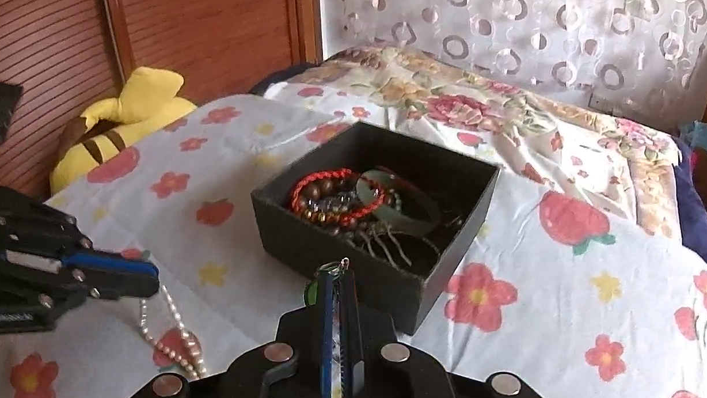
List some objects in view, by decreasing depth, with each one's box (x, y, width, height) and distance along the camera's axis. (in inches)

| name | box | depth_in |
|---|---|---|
| floral blanket | [265, 46, 416, 194] | 30.1 |
| yellow plush toy | [50, 67, 146, 128] | 25.5 |
| black box | [252, 122, 248, 212] | 10.3 |
| green bangle | [356, 170, 86, 67] | 9.6 |
| red braided bracelet | [290, 168, 95, 58] | 9.5 |

